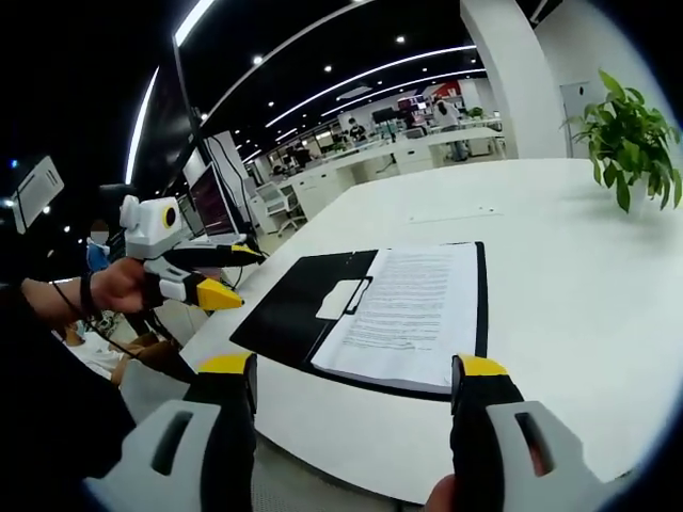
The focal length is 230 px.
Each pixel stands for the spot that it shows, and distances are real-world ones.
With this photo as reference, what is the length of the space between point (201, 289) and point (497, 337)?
34.6 centimetres

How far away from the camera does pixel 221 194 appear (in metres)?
0.551

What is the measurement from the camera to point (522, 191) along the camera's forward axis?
512 millimetres

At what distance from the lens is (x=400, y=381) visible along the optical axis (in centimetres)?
23.1

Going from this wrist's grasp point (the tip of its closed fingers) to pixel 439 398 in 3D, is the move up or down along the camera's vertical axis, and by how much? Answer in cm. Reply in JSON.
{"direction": "down", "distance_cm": 9.1}

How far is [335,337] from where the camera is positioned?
33.3 cm

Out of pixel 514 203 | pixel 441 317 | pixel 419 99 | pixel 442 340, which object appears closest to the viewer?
pixel 442 340

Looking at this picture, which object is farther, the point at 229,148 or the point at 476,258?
the point at 229,148

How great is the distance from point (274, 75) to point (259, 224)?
2.926m

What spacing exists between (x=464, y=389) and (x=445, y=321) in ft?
0.665

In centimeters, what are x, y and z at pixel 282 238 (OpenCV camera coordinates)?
(-104.4, -35.3, 336.1)

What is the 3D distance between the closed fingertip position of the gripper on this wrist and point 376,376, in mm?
148

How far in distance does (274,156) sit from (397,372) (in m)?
6.071

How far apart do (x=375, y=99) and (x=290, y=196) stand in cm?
432.9

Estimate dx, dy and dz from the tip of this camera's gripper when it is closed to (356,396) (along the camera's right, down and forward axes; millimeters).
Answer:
(5, 106, 120)

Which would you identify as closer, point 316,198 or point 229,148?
point 316,198

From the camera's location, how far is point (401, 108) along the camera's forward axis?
4071 mm

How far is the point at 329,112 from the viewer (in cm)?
512.3

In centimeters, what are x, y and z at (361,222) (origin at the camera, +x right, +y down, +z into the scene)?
(3.6, -12.6, 72.4)

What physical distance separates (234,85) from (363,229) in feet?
11.835

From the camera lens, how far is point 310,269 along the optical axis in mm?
579

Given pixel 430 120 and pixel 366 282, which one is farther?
pixel 430 120

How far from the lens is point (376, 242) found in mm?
569

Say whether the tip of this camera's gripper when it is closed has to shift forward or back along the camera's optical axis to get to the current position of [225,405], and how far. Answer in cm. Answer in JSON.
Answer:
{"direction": "back", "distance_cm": 4.4}

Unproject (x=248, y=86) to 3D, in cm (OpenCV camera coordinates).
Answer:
(-183.8, -314.7, 284.8)

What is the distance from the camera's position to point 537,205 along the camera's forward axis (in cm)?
42.5

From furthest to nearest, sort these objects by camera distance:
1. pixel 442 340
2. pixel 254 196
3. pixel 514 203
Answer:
pixel 254 196
pixel 514 203
pixel 442 340
